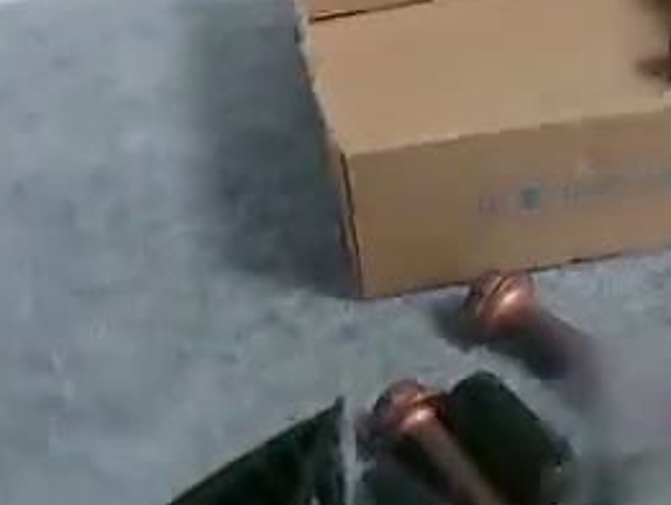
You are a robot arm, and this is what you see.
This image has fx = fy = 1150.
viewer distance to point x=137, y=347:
11.7 in
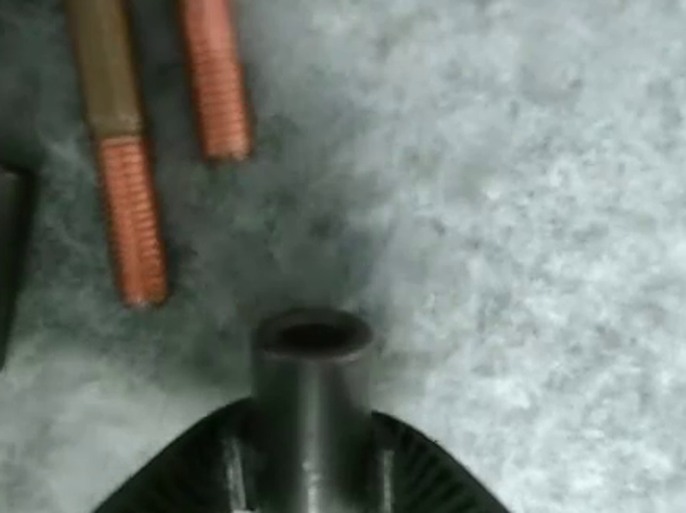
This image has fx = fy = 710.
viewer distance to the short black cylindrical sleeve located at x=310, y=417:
3.9 in
